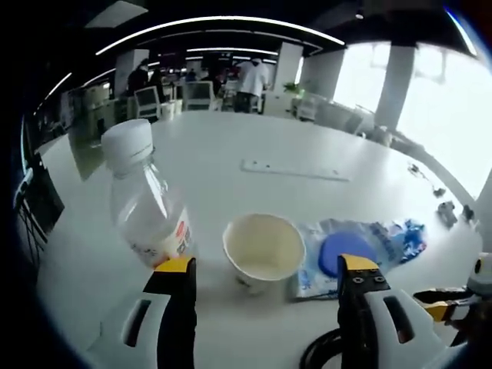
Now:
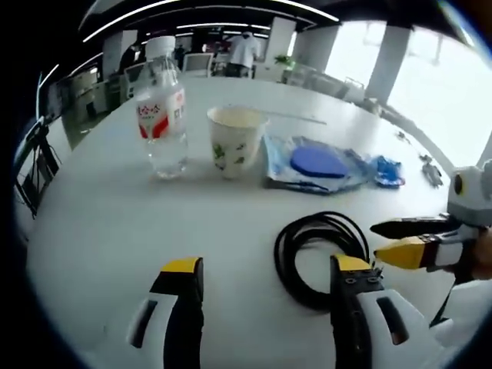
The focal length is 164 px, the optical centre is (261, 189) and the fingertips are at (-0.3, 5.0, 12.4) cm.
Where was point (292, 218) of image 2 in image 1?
[322, 331]
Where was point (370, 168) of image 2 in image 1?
[398, 248]
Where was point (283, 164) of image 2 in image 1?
[312, 269]
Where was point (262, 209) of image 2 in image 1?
[288, 327]
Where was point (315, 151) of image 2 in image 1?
[342, 234]
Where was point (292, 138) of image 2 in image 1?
[320, 224]
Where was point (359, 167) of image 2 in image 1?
[386, 248]
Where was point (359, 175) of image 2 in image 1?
[386, 260]
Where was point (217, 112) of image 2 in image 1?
[232, 236]
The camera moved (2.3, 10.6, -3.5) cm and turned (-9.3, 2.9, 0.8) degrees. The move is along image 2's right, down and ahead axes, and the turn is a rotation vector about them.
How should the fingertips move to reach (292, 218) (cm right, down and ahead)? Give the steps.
Same point in image 1: (322, 331)
Lens distortion: too large to triangulate
Depth by eye ≈ 18.8 cm
Right of the camera = (x − centre x) × depth ÷ focal length = (292 − 261) × 18.8 ÷ 164 = 3.6 cm
Down from the camera = (y − centre y) × depth ÷ focal length = (218 − 189) × 18.8 ÷ 164 = 3.3 cm
From the fingertips = (right, down, depth) − fingertips = (3.6, 3.3, 18.8) − (-0.3, 5.0, 12.4) = (3.9, -1.7, 6.4) cm
If I closed now, would that point be between the fingertips? no
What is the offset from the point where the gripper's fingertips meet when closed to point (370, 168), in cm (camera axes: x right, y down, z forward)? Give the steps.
Same point in image 1: (398, 248)
Lens distortion: too large to triangulate
Depth by eye ≈ 25.6 cm
Right of the camera ≈ 20.4 cm
Down from the camera ≈ -3.9 cm
From the fingertips = (right, down, depth) − fingertips = (20.4, -3.9, 25.6) − (-0.3, 5.0, 12.4) = (20.7, -8.9, 13.2) cm
If I closed now, would that point be between the fingertips? no
